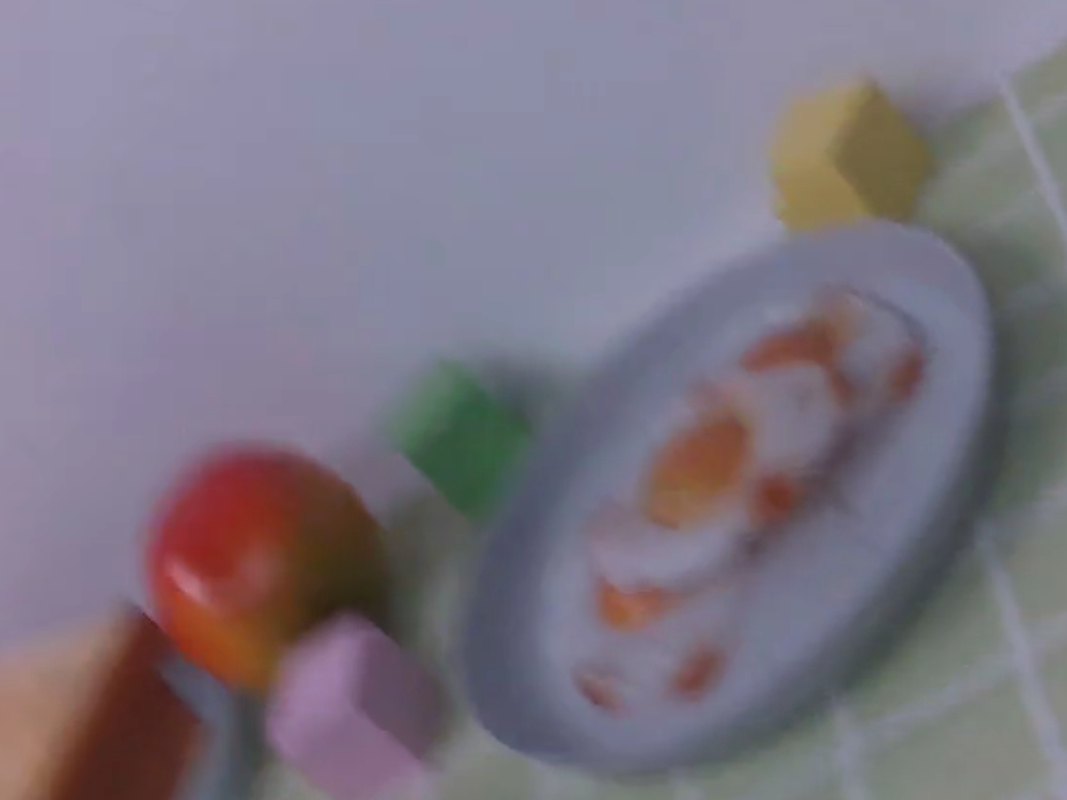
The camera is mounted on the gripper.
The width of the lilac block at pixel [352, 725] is 58mm.
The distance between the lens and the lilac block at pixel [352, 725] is 516mm.
